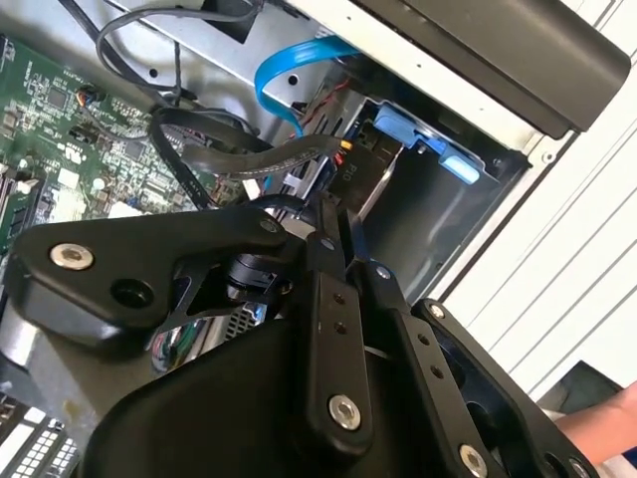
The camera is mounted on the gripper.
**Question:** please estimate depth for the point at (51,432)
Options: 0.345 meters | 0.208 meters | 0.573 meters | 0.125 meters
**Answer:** 0.345 meters

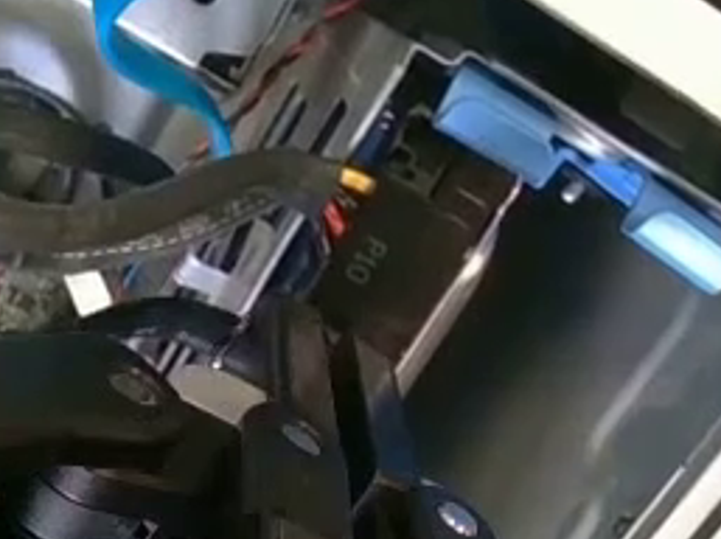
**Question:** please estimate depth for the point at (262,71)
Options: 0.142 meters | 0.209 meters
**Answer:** 0.209 meters

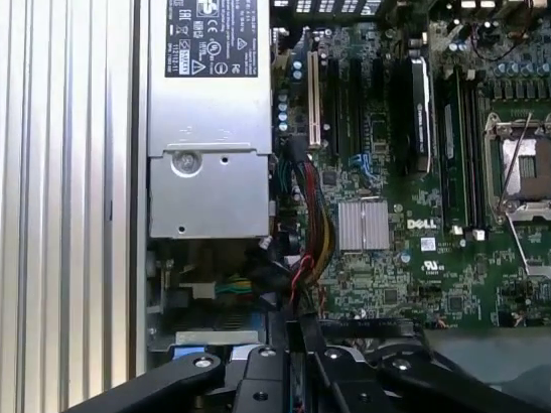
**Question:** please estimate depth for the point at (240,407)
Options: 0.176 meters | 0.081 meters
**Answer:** 0.081 meters

